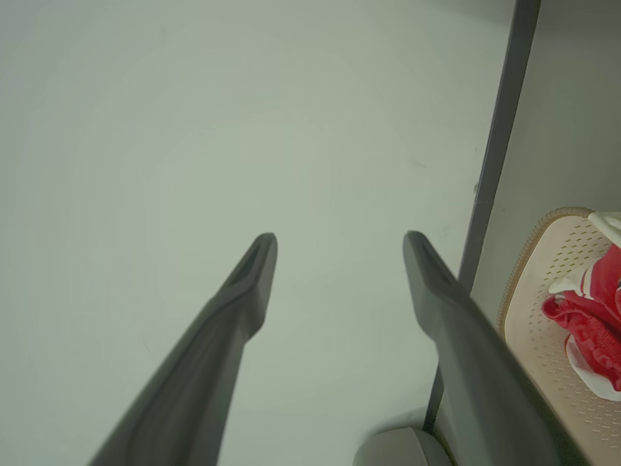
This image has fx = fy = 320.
**Question:** For this image, determine the depth of pixel (557, 258). I need it in millimetres.
**Answer:** In camera coordinates, pixel (557, 258) has a depth of 403mm.

**Question:** depth check: pixel (151, 104) vs pixel (352, 302), which is farther
**Answer:** Checking pixel (151, 104) against pixel (352, 302), the farther from the camera turns out to be pixel (352, 302).

**Question:** need distance pixel (604, 165) to pixel (352, 302)
I need it in millimetres.
**Answer:** The distance of pixel (604, 165) from pixel (352, 302) is about 543mm.

**Question:** What is the distance between pixel (596, 62) and pixel (151, 104), measured point to point in millimetres?
**Answer:** A string stretched from pixel (596, 62) to pixel (151, 104) would measure 633mm.

**Question:** depth from camera for pixel (35, 20)
I need it in millimetres.
**Answer:** The camera sees pixel (35, 20) at a depth of 401mm.

**Question:** What's the 3D distance pixel (159, 54) to pixel (35, 20) in millimetres?
**Answer:** Taking depth into account, pixel (159, 54) and pixel (35, 20) are 150mm apart.

